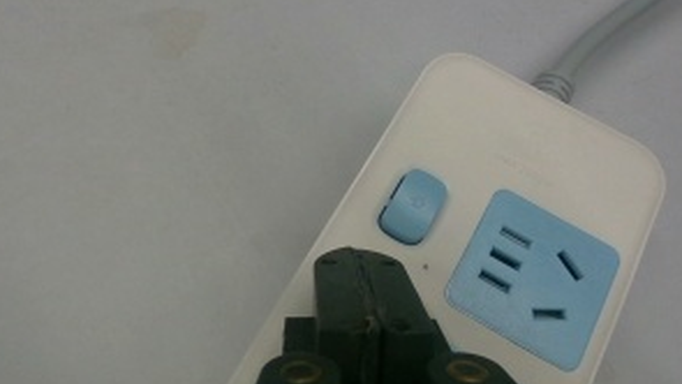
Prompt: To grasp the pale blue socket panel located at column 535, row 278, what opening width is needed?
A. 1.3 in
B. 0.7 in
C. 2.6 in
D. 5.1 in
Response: A

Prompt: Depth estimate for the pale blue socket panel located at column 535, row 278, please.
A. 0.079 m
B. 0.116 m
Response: B

